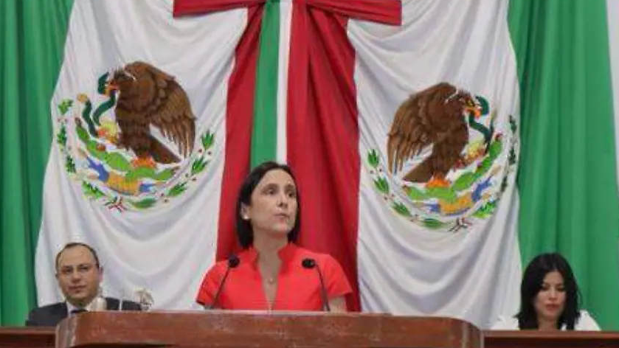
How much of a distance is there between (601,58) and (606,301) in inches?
51.0

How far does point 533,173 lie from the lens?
885 centimetres

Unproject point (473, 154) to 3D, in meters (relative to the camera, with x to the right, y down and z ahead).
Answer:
(0.84, -0.10, 8.98)

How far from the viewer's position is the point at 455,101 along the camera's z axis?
909 centimetres

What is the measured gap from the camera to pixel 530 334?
640 centimetres

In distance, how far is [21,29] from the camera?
905 centimetres

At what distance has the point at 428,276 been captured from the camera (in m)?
8.78

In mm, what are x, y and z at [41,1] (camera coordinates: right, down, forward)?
(-1396, -898, 9078)

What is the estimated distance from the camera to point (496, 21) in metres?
9.11

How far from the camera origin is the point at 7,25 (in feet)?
29.3

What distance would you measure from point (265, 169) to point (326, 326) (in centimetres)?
186

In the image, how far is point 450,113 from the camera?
29.8ft

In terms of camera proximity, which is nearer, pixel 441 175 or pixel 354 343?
pixel 354 343

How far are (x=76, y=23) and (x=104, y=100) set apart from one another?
1.44 feet

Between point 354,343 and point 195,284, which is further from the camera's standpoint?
point 195,284

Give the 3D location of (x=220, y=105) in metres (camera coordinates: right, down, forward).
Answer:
(-0.46, -0.36, 9.07)

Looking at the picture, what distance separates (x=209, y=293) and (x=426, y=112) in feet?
12.1

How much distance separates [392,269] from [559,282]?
5.67 feet

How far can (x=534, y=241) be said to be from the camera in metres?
8.71

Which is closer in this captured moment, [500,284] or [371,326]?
[371,326]

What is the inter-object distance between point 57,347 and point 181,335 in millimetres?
350
